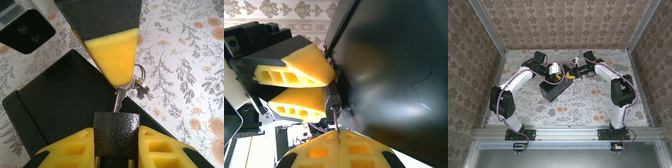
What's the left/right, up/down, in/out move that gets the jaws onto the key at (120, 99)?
right 4 millimeters; up 14 millimeters; forward 21 millimeters
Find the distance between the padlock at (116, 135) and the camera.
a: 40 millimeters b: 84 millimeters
b
